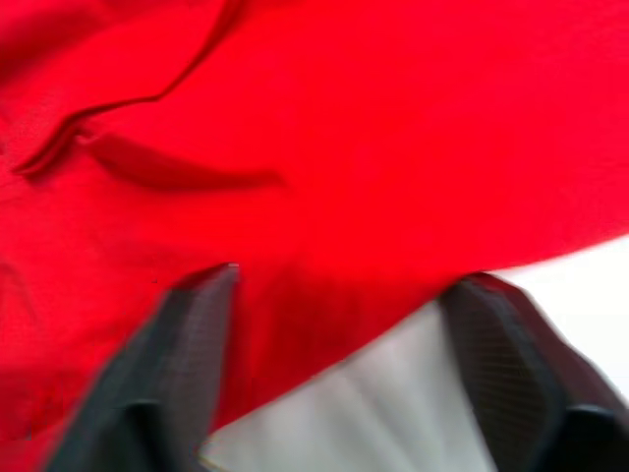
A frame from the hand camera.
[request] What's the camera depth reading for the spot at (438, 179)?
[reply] Its depth is about 3.9 inches.
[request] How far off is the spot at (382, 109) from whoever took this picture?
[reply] About 4.3 inches from the camera.
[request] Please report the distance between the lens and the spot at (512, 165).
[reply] Maybe 3.8 inches.
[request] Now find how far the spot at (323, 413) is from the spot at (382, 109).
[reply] My estimate is 3.4 inches.
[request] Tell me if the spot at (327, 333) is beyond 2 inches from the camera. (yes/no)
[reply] Yes.
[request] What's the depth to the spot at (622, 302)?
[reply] Somewhere near 3.4 inches.
